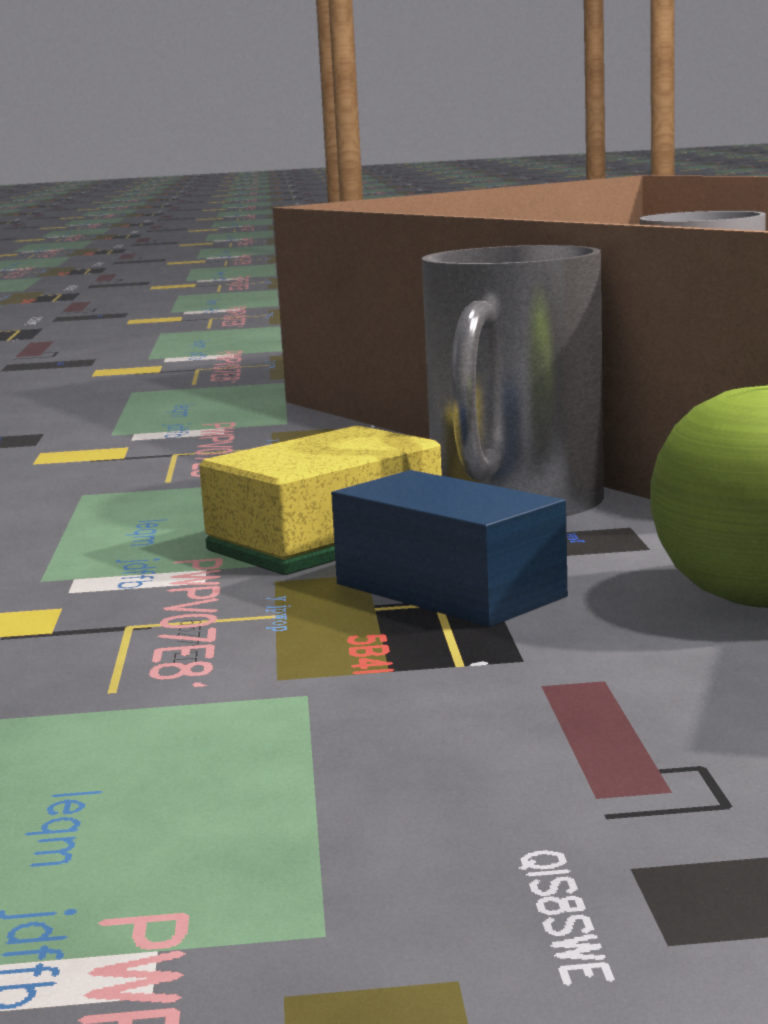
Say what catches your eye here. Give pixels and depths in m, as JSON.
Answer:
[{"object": "mug", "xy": [517, 368], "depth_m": 0.624}, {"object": "sponge", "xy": [293, 490], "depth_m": 0.577}]

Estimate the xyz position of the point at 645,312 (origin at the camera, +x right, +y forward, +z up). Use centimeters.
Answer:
(11.3, 64.6, 8.6)

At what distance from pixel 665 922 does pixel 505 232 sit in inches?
17.84

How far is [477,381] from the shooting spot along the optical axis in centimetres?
63.0

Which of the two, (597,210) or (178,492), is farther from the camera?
(597,210)

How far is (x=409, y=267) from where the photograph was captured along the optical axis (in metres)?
0.792

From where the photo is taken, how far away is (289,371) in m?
0.925

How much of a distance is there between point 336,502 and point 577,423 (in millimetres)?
133

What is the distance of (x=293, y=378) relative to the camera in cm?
92.2

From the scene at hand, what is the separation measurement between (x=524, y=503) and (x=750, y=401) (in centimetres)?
8.5

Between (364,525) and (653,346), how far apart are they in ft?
0.573

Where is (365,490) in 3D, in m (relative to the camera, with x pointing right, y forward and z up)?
(-0.007, 0.557, 0.008)

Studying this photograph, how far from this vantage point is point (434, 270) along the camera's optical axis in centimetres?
63.3

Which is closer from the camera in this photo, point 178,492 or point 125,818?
point 125,818

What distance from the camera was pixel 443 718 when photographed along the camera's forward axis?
17.25 inches

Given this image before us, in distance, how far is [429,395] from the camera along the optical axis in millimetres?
659

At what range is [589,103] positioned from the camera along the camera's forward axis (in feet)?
7.044

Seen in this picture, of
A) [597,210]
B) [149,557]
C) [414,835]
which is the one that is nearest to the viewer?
[414,835]
